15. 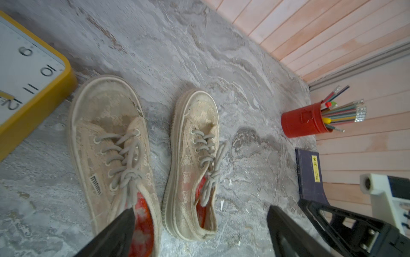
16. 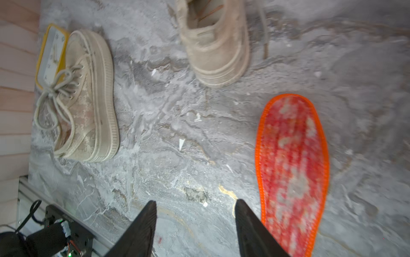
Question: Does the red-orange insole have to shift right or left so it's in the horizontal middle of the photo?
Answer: Left.

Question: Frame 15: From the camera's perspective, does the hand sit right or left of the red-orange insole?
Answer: Right.

